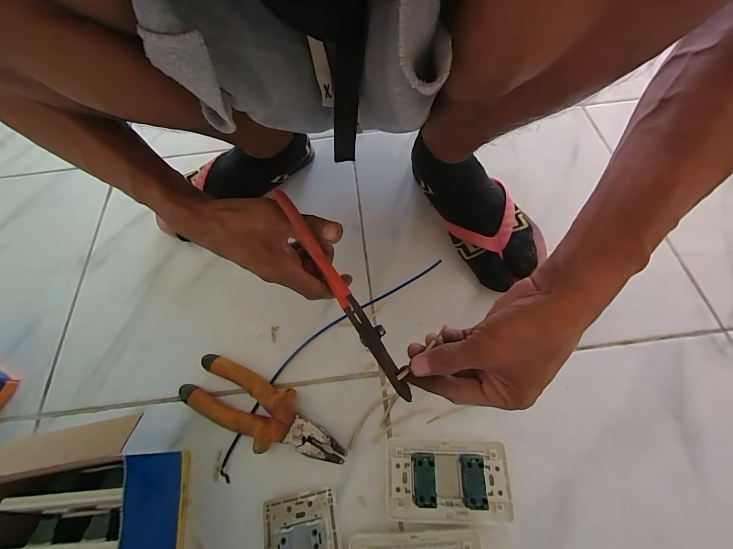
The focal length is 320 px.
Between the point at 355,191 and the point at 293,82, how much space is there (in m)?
0.21

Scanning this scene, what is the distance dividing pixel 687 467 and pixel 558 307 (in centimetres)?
27.3

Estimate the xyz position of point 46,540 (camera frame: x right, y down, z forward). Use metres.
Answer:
(-0.265, 0.220, 0.265)

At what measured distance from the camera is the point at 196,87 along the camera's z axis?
0.19 metres

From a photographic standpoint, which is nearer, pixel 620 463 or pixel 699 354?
pixel 620 463

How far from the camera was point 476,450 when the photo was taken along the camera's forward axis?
12.74 inches

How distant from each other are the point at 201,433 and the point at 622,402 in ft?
1.50

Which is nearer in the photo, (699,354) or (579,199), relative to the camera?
(699,354)

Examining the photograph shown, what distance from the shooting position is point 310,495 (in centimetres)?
31.4

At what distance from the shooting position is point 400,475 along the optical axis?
0.32 meters

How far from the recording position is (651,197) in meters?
0.20

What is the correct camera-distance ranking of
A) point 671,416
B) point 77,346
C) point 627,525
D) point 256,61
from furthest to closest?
point 77,346, point 671,416, point 627,525, point 256,61

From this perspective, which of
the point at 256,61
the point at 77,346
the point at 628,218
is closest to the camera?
the point at 628,218

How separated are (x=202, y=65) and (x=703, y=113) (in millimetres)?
300

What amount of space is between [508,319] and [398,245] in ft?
0.80

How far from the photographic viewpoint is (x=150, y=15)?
157 millimetres

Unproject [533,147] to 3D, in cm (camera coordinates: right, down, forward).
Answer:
(25.6, -19.5, 49.2)

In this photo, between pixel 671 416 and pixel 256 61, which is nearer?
pixel 256 61

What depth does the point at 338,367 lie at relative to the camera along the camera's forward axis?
38.0 cm

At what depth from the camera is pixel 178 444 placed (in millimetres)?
348

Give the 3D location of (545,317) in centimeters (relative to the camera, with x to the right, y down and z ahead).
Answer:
(12.1, 2.9, 21.6)

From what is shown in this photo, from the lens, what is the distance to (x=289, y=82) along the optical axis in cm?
28.7

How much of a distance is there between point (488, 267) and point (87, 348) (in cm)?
51.3
